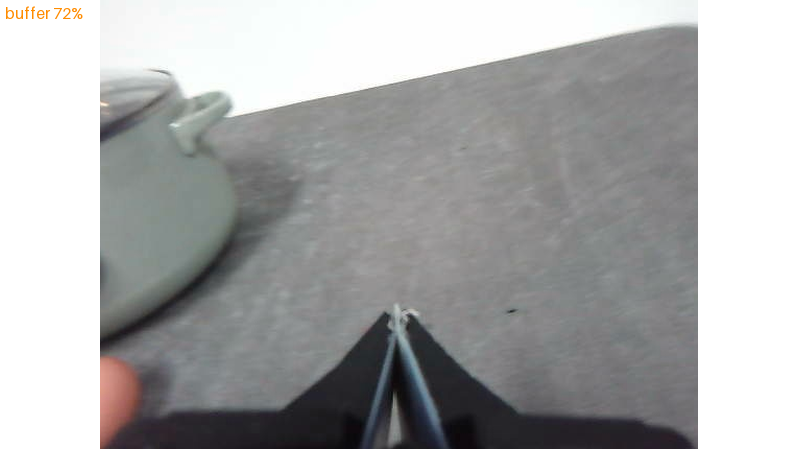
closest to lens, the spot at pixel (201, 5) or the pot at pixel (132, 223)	The pot at pixel (132, 223).
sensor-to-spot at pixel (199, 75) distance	71 cm.
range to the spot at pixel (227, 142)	65 cm.
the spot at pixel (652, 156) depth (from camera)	39 cm.
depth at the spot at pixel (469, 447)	6 cm.
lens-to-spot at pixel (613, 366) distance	24 cm.
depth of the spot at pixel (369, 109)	64 cm.
